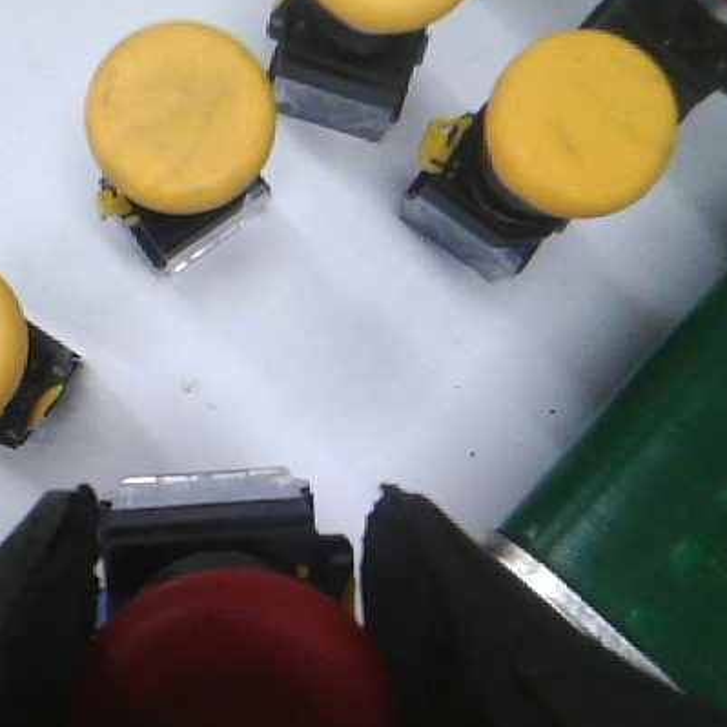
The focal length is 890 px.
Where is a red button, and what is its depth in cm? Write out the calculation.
Pixel: (226, 700)
Opposite edges: (79, 696), (387, 696)
Apparent span = 387 − 79 = 308 px
Actual span ≈ 3.6 cm
Distance = focal length × actual span ÷ apparent span = 890 × 3.6 ÷ 308 = 10.4 cm
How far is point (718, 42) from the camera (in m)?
0.209
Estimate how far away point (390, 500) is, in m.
0.122
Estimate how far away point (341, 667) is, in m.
0.102
